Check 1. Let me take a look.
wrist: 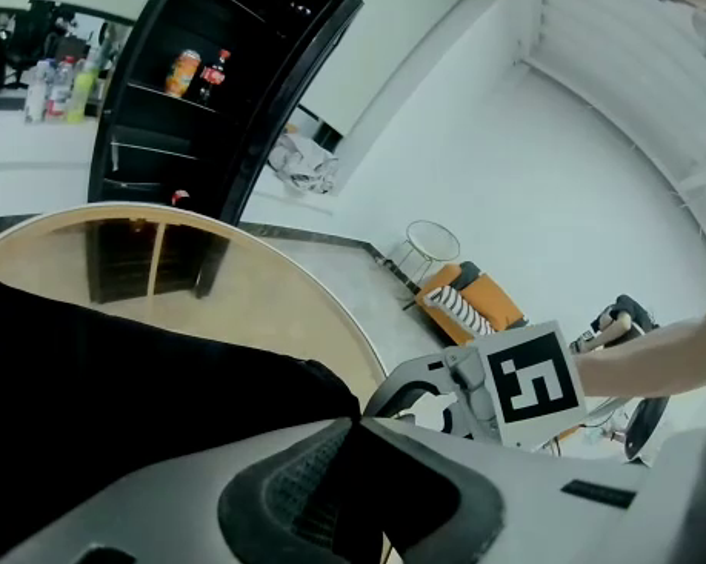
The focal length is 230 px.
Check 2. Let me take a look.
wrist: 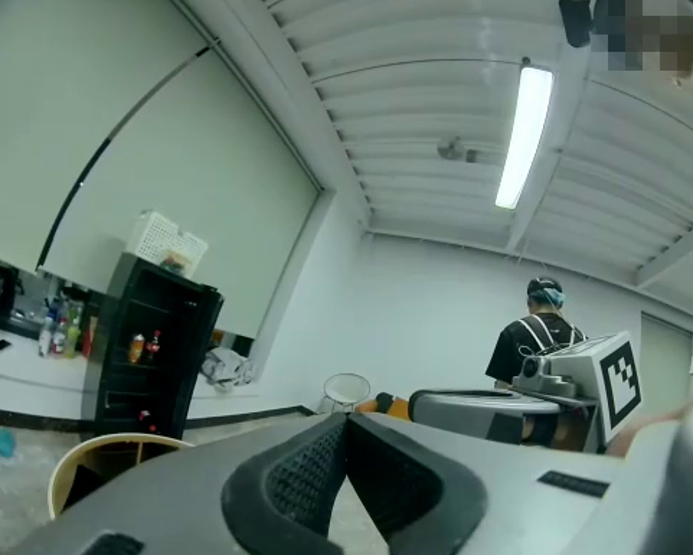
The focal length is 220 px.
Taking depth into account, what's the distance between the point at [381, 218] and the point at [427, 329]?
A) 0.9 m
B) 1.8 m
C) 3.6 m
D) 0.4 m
B) 1.8 m

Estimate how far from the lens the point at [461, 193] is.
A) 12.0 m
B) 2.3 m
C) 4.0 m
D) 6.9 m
B) 2.3 m

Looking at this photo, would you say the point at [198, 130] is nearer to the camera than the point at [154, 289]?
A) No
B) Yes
A) No

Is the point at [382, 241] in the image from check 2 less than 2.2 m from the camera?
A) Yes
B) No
B) No

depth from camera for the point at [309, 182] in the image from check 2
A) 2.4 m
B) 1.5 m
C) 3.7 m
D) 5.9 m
A) 2.4 m

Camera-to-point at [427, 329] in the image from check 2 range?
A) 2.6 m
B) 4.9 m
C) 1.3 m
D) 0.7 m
A) 2.6 m

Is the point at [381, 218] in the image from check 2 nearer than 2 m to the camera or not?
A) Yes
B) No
B) No

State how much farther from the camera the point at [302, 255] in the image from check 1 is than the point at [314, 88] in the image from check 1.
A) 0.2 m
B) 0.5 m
B) 0.5 m

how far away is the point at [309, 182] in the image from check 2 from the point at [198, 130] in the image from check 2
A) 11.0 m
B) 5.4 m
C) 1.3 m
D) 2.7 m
C) 1.3 m

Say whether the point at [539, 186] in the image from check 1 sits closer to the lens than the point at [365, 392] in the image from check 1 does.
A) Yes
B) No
B) No

